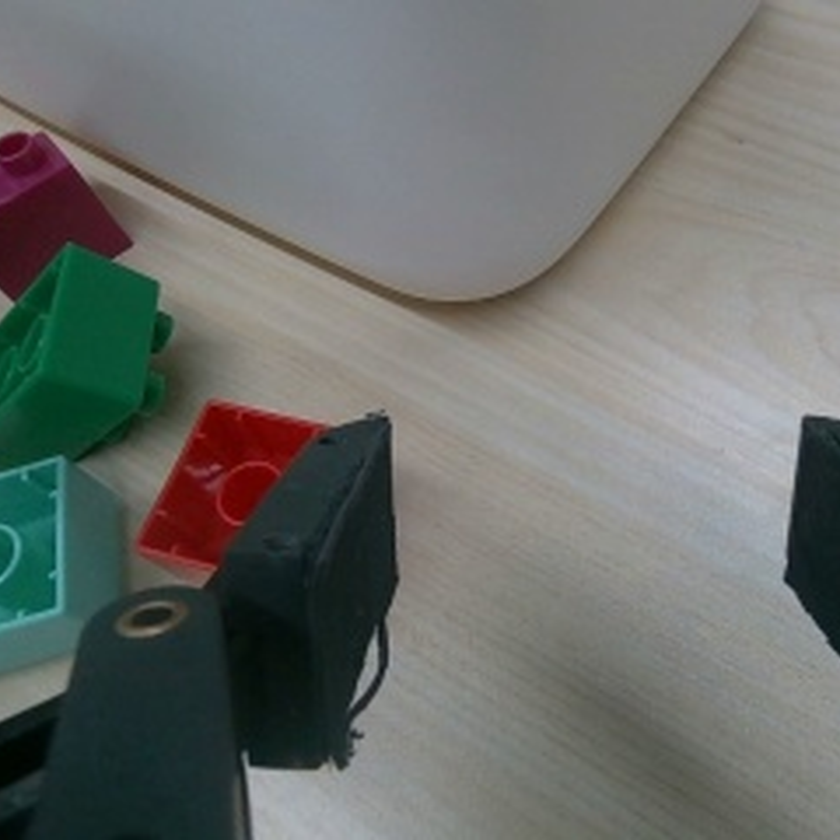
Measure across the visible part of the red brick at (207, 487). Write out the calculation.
True span ≈ 3.2 cm
Opposite edges: (153, 557), (266, 414)
Span in the image = sqrt((266 - 153)^2 + (557 - 414)^2) = 182 px
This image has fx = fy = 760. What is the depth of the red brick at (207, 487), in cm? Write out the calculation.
Depth = focal length * true span / span in the image = 760 * 3.2 / 182 = 13.4 cm
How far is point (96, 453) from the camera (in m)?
0.169
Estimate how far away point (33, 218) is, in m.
0.177
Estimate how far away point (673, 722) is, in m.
0.136
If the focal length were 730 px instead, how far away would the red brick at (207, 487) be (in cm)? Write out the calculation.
Depth = focal length * true span / span in the image = 730 * 3.2 / 182 = 12.8 cm
